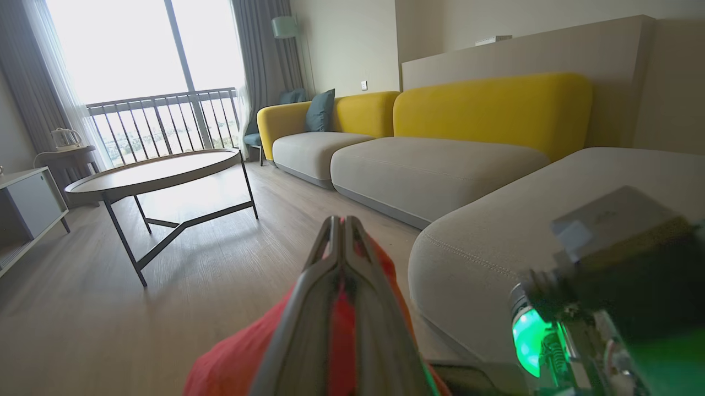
Input: Of the two, the yellow-backed sofa seen at (440,165) and pixel (86,62), which is closest to the camera?
Output: The yellow-backed sofa seen at (440,165).
Input: hey which is further back, pixel (191,17) or pixel (189,216)
Output: Pixel (191,17).
Input: Length of the straight line joining pixel (223,111) and pixel (189,216), in cm?
Output: Somewhere around 192 centimetres.
Input: Does pixel (623,128) lie farther from the camera than pixel (418,243)? Reply YES or NO.
Output: YES
